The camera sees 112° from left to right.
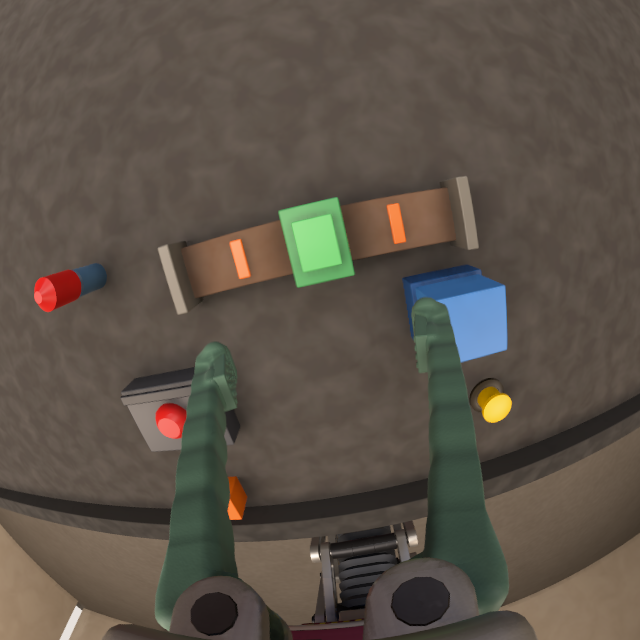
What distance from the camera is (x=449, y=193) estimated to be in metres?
0.37

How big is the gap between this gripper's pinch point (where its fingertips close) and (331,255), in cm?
18.9

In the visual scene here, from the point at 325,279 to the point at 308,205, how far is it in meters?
0.08

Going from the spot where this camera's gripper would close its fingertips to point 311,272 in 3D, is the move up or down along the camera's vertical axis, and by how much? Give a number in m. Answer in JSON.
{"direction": "up", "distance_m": 0.063}

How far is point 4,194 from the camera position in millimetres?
382

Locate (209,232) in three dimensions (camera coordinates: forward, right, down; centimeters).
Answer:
(41.8, -15.0, -11.9)

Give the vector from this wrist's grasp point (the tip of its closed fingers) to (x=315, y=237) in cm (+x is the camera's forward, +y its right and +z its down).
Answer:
(16.5, -0.5, -9.8)

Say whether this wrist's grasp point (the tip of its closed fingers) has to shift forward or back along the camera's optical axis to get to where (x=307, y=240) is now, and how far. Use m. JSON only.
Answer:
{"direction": "forward", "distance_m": 0.166}

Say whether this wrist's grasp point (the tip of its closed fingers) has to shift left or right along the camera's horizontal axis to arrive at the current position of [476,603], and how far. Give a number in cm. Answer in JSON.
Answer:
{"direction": "right", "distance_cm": 2.3}

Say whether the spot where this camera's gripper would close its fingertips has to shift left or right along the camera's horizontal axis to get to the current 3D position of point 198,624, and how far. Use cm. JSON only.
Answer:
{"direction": "left", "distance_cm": 2.1}

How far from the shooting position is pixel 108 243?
1.376 feet

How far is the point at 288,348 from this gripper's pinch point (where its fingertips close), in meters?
0.30

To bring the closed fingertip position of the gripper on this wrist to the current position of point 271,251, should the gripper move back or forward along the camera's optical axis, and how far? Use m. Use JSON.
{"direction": "forward", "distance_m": 0.228}

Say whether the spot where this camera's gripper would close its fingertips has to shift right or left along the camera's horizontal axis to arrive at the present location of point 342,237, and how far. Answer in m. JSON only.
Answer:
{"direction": "right", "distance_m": 0.023}

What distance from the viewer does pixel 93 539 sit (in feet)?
6.52

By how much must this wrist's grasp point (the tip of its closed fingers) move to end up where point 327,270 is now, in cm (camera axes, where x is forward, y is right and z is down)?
(18.3, 0.8, -6.5)

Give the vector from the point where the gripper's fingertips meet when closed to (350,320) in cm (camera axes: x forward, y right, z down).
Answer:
(28.2, 4.2, -1.0)

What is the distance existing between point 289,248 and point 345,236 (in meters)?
0.06

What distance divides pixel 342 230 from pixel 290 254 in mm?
62

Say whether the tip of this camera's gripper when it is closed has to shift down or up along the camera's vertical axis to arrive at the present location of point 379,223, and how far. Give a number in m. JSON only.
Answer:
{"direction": "up", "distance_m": 0.130}
